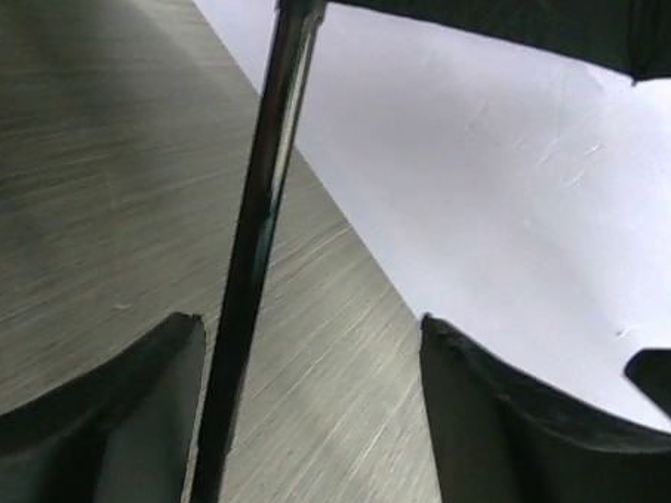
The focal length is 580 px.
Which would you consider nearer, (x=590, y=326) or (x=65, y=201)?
(x=65, y=201)

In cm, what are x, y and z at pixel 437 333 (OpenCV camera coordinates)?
(2.3, 1.9, 13.3)

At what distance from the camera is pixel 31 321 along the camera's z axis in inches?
10.35

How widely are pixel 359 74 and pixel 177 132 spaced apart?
0.20 metres

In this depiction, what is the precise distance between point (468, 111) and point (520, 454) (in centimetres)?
47.6

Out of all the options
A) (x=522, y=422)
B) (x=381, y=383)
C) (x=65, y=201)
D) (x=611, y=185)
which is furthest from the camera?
(x=611, y=185)

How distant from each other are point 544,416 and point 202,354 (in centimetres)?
9.0

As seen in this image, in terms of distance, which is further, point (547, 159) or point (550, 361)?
point (550, 361)

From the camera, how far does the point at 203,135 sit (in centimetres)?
44.8

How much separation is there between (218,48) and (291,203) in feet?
0.57

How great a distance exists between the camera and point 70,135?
0.34 m

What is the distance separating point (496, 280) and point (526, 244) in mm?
45

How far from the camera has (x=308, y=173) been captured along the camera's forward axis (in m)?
0.54

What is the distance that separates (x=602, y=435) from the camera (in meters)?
0.07

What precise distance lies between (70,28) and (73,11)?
0.02 m

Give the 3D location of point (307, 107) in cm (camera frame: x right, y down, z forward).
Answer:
(-2.7, -14.0, 56.6)

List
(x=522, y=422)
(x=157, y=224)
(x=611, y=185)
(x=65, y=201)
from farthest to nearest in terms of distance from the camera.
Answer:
(x=611, y=185) > (x=157, y=224) > (x=65, y=201) > (x=522, y=422)

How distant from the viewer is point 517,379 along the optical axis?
0.10m

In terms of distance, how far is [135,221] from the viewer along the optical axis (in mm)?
345

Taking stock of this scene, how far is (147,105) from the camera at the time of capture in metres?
0.41

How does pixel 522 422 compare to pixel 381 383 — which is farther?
pixel 381 383

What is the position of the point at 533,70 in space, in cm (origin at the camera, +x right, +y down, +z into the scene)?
(16.6, -15.1, 48.9)

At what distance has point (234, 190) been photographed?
1.440 feet
